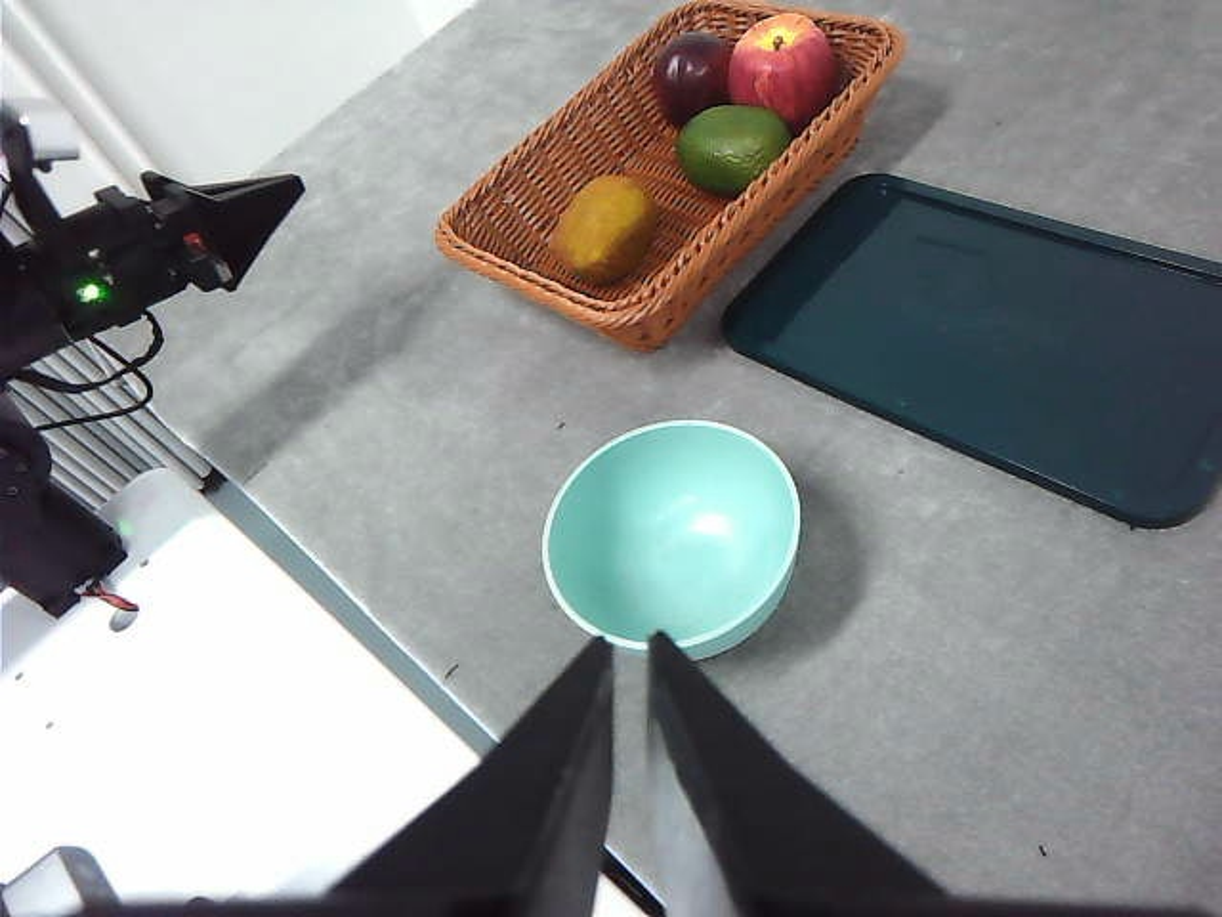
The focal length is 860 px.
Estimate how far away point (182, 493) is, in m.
0.568
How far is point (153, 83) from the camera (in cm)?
128.9
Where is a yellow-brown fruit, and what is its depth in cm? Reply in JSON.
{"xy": [606, 228], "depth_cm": 52.3}
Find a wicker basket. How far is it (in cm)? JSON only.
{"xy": [543, 174], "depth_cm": 59.5}
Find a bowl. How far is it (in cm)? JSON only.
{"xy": [671, 535], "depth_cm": 43.1}
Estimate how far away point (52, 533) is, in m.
0.506
